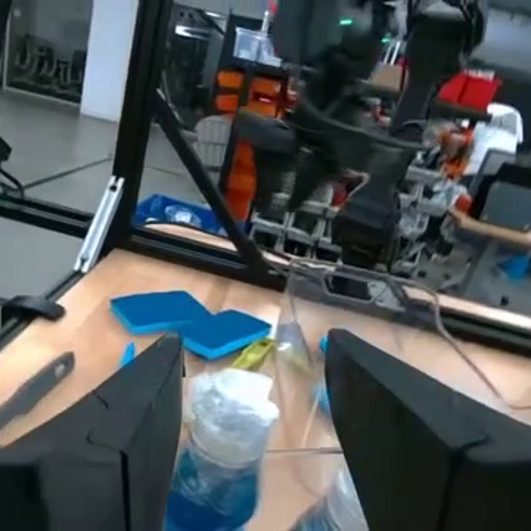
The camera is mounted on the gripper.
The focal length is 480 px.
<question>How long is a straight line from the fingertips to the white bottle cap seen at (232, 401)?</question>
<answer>~7.6 centimetres</answer>
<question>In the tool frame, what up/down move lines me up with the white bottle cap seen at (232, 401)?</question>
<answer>5.4 centimetres down</answer>
